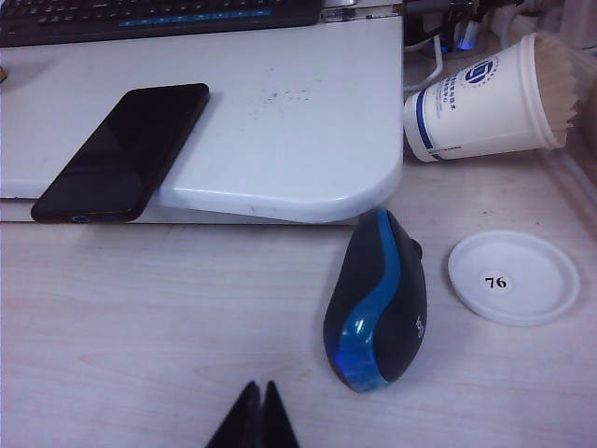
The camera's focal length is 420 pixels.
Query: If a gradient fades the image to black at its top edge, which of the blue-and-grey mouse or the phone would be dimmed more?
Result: The phone
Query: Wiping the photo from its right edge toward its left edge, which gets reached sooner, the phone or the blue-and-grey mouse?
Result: The blue-and-grey mouse
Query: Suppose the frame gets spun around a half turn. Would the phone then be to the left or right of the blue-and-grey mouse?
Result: Right
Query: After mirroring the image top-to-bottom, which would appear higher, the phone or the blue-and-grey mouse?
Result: The blue-and-grey mouse
